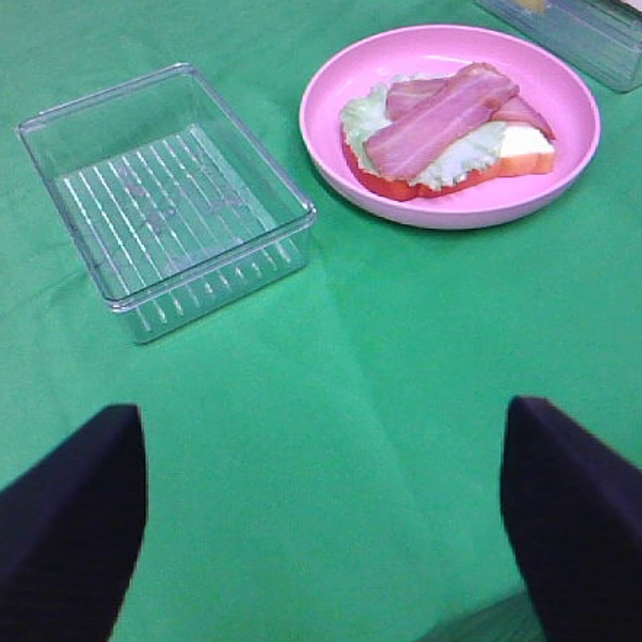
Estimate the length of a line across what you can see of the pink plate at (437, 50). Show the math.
True size ≈ 20.8 cm
Edge pixels: (300, 126), (600, 126)
Size in the image = 600 - 300 = 300 px
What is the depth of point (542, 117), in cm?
52.1
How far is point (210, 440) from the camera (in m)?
0.389
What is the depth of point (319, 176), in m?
0.519
